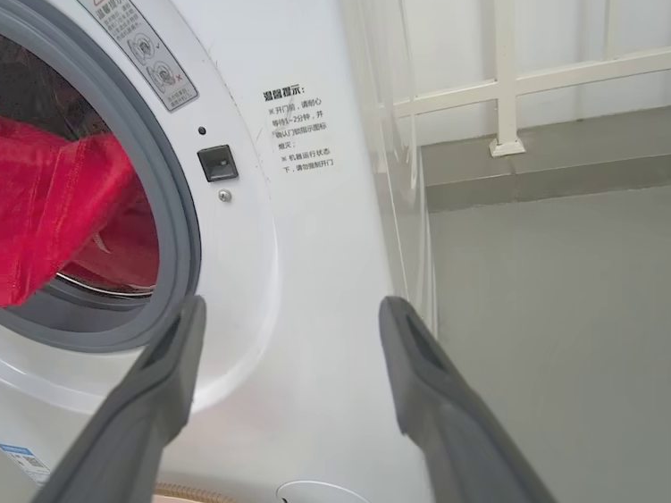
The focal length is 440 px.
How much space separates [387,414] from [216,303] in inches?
5.94

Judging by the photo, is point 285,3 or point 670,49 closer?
point 285,3

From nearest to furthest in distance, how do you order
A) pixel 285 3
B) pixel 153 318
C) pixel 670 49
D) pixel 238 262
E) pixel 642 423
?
pixel 285 3 → pixel 238 262 → pixel 153 318 → pixel 642 423 → pixel 670 49

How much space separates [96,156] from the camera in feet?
0.916

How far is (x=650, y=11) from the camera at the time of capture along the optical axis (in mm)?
819

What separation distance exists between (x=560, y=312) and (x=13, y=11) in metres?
0.721

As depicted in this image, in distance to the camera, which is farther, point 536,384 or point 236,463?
point 536,384

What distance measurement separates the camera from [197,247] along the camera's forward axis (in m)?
0.299

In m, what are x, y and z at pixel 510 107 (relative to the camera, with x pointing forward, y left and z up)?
(0.889, -0.343, 0.283)

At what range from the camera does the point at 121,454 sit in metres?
0.059

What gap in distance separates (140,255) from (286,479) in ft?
0.814

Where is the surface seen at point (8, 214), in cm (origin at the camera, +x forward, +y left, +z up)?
(25.6, 21.2, 2.3)

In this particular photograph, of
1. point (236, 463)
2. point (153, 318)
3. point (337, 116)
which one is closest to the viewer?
point (337, 116)

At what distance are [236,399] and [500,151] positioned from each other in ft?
2.564

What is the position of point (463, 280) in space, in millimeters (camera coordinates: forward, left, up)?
(766, -214, -50)

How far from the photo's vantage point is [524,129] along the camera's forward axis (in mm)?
1017

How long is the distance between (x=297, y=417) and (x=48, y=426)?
0.316 meters

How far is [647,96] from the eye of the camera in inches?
37.41

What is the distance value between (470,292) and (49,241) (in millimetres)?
627

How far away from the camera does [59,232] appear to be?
10.59 inches

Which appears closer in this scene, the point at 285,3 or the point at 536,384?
the point at 285,3

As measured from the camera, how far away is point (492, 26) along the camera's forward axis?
84.4 centimetres

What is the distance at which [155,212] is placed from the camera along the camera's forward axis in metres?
0.282
